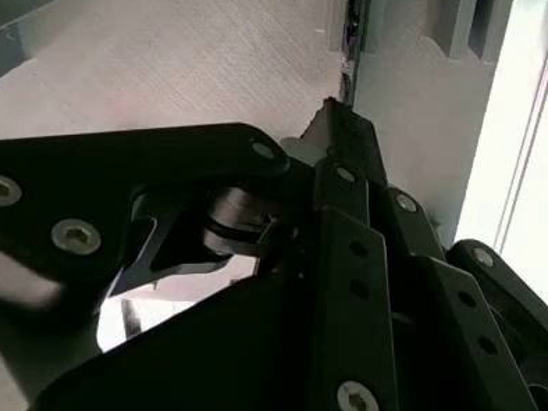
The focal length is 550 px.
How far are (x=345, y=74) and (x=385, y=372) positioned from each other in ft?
0.39

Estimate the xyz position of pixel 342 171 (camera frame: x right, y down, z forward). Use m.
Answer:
(0.016, -0.008, 0.125)

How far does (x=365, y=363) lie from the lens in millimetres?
73

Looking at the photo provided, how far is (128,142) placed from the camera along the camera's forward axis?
0.332 ft

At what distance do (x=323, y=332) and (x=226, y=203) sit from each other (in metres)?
0.04

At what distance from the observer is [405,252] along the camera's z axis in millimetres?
111

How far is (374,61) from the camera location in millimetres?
184

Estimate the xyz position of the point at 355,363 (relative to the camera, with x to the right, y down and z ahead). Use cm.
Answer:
(1.1, 2.0, 7.2)

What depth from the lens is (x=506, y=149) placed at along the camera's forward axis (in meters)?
0.20

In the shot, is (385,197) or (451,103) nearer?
(385,197)

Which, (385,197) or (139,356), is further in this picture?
(385,197)

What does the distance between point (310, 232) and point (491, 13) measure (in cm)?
9.3

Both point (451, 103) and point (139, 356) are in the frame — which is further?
point (451, 103)

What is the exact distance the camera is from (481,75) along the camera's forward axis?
0.18 metres

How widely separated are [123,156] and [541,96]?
0.16 metres

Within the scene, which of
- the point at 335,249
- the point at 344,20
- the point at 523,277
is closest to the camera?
the point at 335,249

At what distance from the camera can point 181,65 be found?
0.19 metres

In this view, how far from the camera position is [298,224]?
0.11 m

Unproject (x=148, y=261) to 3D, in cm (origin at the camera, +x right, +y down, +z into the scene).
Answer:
(-2.3, 1.0, 10.5)

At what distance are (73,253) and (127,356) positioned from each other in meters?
0.02

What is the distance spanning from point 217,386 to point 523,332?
0.07 m

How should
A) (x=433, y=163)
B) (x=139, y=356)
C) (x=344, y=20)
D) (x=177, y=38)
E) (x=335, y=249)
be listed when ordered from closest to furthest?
(x=139, y=356) < (x=335, y=249) < (x=344, y=20) < (x=177, y=38) < (x=433, y=163)

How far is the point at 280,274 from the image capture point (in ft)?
0.30
